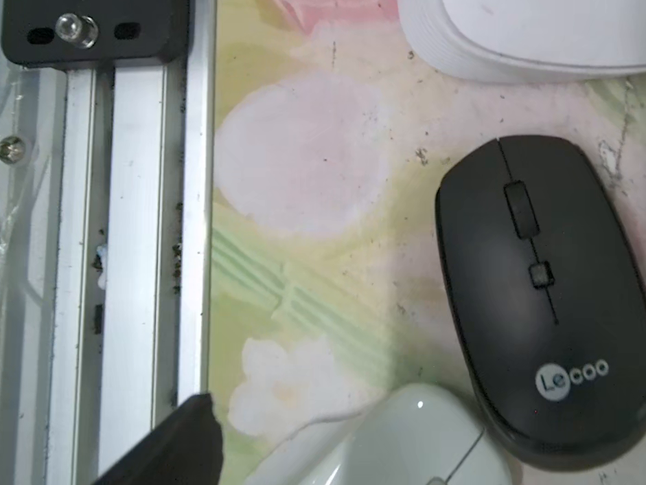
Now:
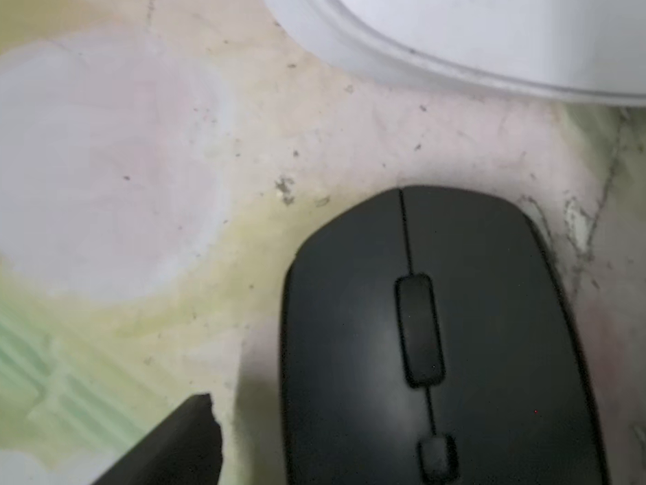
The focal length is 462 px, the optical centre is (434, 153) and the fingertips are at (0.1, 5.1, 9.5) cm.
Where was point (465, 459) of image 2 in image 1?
[557, 274]
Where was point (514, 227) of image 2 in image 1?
[569, 151]
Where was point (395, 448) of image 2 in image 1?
[515, 273]
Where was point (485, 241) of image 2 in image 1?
[553, 160]
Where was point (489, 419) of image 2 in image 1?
[568, 252]
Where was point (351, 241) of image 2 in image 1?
[473, 169]
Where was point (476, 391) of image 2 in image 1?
[559, 237]
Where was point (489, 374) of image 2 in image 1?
[564, 228]
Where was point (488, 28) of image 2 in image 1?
[542, 37]
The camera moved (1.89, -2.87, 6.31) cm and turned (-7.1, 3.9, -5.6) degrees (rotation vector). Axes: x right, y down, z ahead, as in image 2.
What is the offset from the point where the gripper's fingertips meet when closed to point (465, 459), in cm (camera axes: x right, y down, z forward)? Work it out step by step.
Same point in image 1: (557, 274)
Lens distortion: small
Without the rotation = (557, 274) rotated by (7.1, -3.9, 5.6) degrees = (512, 223)
Shift in y = 223 - 459 = -236 px
Pixels from centre = 223 - 153 = 70 px
Depth = (focal length · move down - pixels from centre · move ahead) / shift = (462 · (-2.87) - 70 · 6.31) / (-236) = (-1325.94 - 441.7) / (-236) = -1767.64 / (-236) = 7.5 cm
Right of the camera ≈ 0.5 cm
Down from the camera ≈ 4.7 cm
Offset = (right, down, depth) - fingertips = (0.5, 4.7, 7.5) - (0.1, 5.1, 9.5) = (0.4, -0.4, -2.0) cm
Would closing now pinch that exact spot? maybe
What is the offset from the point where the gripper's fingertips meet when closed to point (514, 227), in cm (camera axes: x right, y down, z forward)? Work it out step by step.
Same point in image 1: (569, 151)
Lens distortion: small
Without the rotation = (569, 151) rotated by (7.1, -3.9, 5.6) degrees = (539, 106)
Shift in y = 106 - 227 = -121 px
Pixels from centre = 106 - 153 = -47 px
Depth = (focal length · move down - pixels from centre · move ahead) / shift = (462 · (-2.87) - (-47) · 6.31) / (-121) = (-1325.94 - (-296.57)) / (-121) = -1029.37 / (-121) = 8.5 cm
Right of the camera = (x - centre x) · depth / focal length = (514 - 434) · 8.5 / 462 = 1.5 cm
Down from the camera = (y - centre y) · depth / focal length = (227 - 153) · 8.5 / 462 = 1.4 cm
Offset = (right, down, depth) - fingertips = (1.5, 1.4, 8.5) - (0.1, 5.1, 9.5) = (1.4, -3.7, -1.0) cm
Would closing now pinch that exact spot? no
